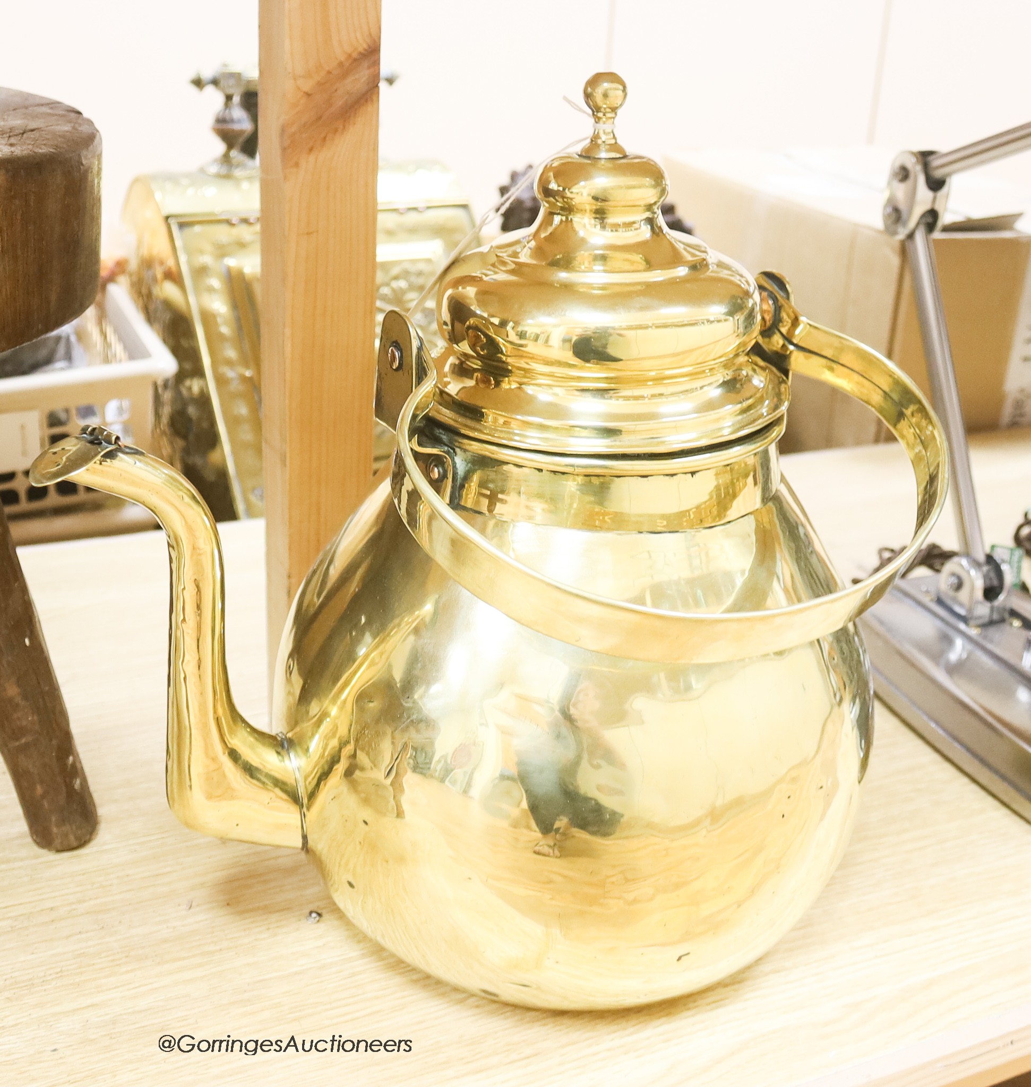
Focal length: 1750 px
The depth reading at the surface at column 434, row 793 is 747 millimeters.
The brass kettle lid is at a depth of 739 millimeters.
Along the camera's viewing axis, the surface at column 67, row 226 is 775 millimeters out.
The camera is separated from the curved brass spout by 785 millimeters.
